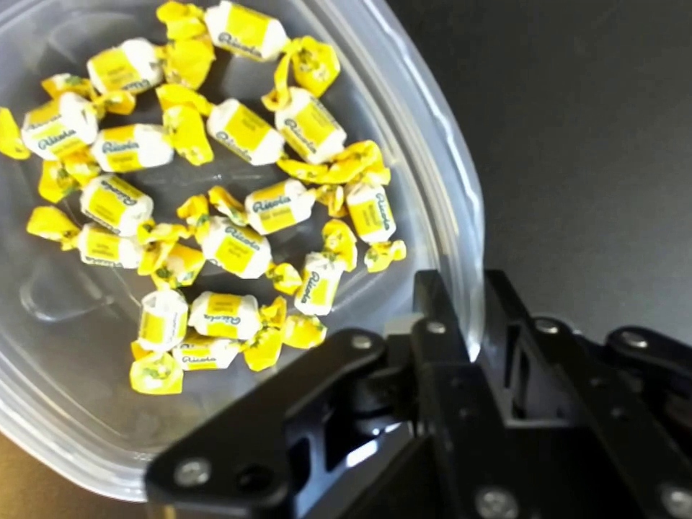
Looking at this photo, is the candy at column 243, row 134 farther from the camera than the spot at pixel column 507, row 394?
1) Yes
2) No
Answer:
1
